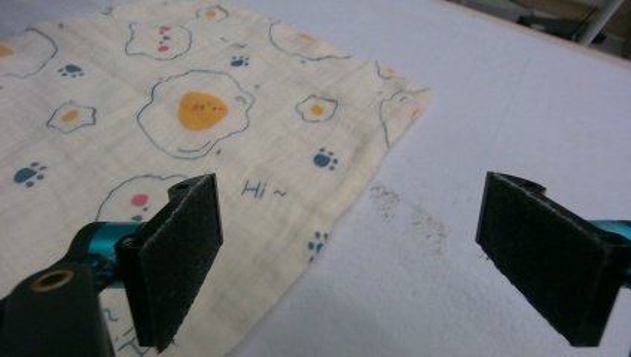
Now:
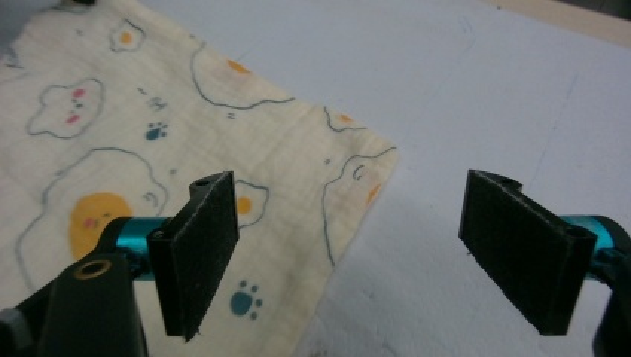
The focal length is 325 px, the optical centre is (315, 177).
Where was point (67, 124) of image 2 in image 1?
[159, 51]
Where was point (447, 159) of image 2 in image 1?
[467, 98]
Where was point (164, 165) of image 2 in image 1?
[249, 82]
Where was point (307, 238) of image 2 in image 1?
[371, 131]
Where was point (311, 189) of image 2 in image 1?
[370, 105]
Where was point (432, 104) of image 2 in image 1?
[451, 68]
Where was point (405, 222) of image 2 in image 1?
[443, 128]
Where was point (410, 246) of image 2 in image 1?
[448, 141]
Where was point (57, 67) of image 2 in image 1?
[148, 18]
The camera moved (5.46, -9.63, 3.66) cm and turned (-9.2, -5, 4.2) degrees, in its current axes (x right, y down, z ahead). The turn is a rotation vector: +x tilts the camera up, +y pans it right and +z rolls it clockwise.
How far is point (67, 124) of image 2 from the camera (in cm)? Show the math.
Same point in image 1: (159, 51)
Lens distortion: small
Without the rotation = (159, 51) rotated by (9.2, 5, -4.2) degrees = (172, 5)
Disparity in y = 5 - 124 = -119 px
Pixels from centre = 5 - 177 = -172 px
Depth = (focal length * move down - pixels from centre * move ahead) / disparity = (325 * (-9.63) - (-172) * 3.66) / (-119) = (-3129.75 - (-629.52)) / (-119) = -2500.23 / (-119) = 21.0 cm
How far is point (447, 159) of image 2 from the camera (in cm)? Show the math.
Same point in image 1: (467, 98)
Lens distortion: small
Without the rotation = (467, 98) rotated by (9.2, 5, -4.2) degrees = (505, 21)
Disparity in y = 21 - 159 = -138 px
Pixels from centre = 21 - 177 = -156 px
Depth = (focal length * move down - pixels from centre * move ahead) / disparity = (325 * (-9.63) - (-156) * 3.66) / (-138) = (-3129.75 - (-570.96)) / (-138) = -2558.79 / (-138) = 18.5 cm
